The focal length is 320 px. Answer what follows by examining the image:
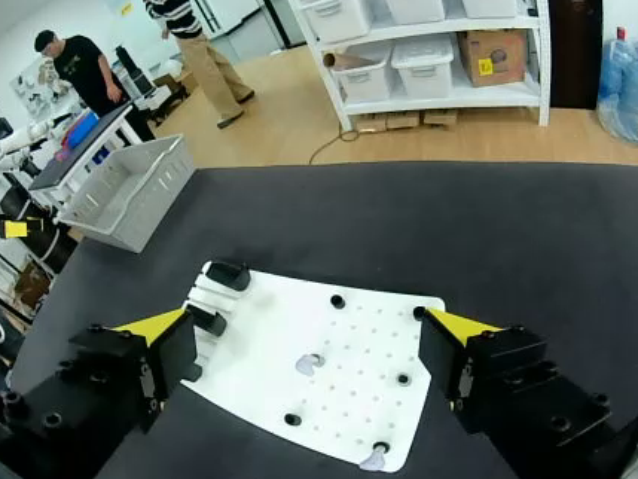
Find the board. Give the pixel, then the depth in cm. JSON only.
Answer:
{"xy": [351, 417], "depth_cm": 23.2}

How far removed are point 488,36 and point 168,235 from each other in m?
1.531

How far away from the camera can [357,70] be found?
4.699 feet

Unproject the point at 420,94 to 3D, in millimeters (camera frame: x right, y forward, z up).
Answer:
(525, 1435, 734)

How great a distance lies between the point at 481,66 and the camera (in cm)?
124.6

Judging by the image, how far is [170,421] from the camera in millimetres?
284

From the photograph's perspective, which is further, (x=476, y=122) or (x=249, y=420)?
(x=476, y=122)

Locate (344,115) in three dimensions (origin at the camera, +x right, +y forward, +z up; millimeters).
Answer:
(147, 1711, 712)

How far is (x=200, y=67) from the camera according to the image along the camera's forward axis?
79.27 inches

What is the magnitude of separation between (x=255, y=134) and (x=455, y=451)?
226.5 cm

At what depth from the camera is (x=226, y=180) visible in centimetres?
52.3

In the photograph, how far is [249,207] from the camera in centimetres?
45.3

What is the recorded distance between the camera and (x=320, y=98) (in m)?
2.145

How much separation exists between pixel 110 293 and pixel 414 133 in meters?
1.562

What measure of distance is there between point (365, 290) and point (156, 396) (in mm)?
238

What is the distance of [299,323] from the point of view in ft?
0.996

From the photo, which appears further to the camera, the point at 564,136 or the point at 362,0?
the point at 564,136

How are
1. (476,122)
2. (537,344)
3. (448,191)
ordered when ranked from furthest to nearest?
(476,122) > (448,191) > (537,344)
